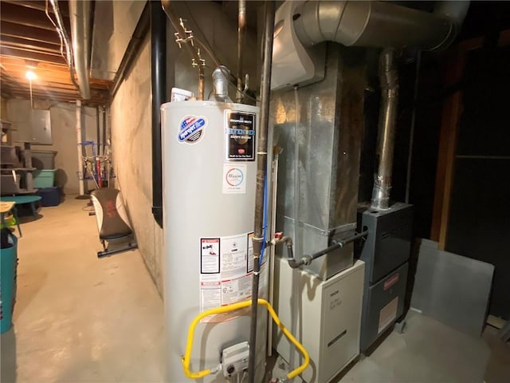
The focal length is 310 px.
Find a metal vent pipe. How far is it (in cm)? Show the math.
Pixel: (386, 128)
Opposite edges: (380, 208), (391, 49)
Apparent size = √((391 - 380)² + (208 - 49)²) = 159 px
Actual size ≈ 99.5 cm
Distance from the camera = focal length · actual size / apparent size = 310 · 99.5 / 159 = 194.0 cm
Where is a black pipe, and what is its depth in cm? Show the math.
Pixel: (132, 49)
Opposite edges: (111, 98), (151, 1)
Apparent size = √((151 - 111)² + (98 - 1)²) = 105 px
Actual size ≈ 93.5 cm
Distance from the camera = focal length · actual size / apparent size = 310 · 93.5 / 105 = 276.0 cm
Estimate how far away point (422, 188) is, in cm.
255.9
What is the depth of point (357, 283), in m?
1.86
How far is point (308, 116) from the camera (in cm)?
175.8
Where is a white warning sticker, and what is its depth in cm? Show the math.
Pixel: (225, 272)
Opposite edges: (217, 321), (231, 235)
Apparent size = √((231 - 217)² + (321 - 235)²) = 87 px
Actual size ≈ 42.7 cm
Distance from the camera = focal length · actual size / apparent size = 310 · 42.7 / 87 = 152.1 cm
